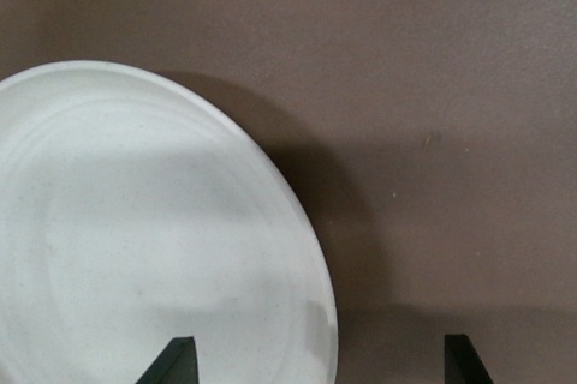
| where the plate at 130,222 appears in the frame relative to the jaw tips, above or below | Above |
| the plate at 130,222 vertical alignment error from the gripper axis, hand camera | 3.6 centimetres up |
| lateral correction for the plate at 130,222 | Left |
